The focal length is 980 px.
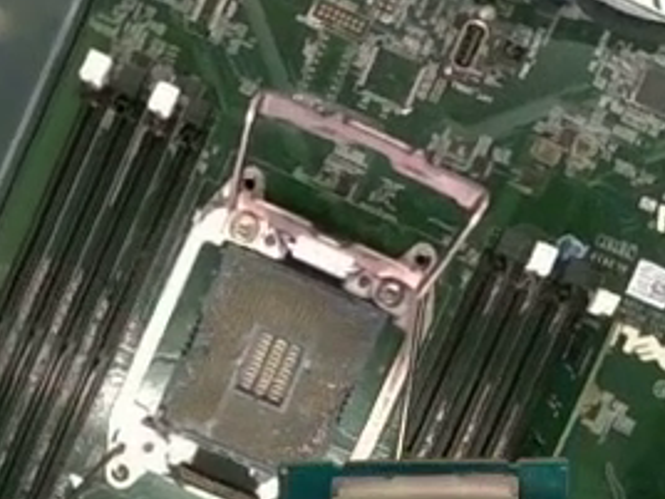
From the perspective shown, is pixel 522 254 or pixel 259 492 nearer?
pixel 522 254

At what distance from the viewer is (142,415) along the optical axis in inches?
11.64

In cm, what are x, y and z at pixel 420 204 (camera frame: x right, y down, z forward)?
(2.7, -1.3, 29.3)

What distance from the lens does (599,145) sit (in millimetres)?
291

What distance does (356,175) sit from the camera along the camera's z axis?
0.961 feet

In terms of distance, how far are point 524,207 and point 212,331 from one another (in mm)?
100

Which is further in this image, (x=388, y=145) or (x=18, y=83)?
(x=388, y=145)

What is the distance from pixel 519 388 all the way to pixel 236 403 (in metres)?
0.084

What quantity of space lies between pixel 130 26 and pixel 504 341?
0.476 feet

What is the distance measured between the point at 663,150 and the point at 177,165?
0.145m

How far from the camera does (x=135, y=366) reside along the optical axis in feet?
0.969

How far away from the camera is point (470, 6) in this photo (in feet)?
0.951

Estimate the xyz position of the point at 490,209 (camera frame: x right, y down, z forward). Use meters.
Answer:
(0.048, -0.012, 0.294)

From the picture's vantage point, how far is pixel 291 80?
0.292 metres

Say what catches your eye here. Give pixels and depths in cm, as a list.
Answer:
- open socket (289, 341): 29.2 cm

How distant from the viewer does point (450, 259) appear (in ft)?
0.961

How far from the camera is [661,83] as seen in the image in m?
0.290
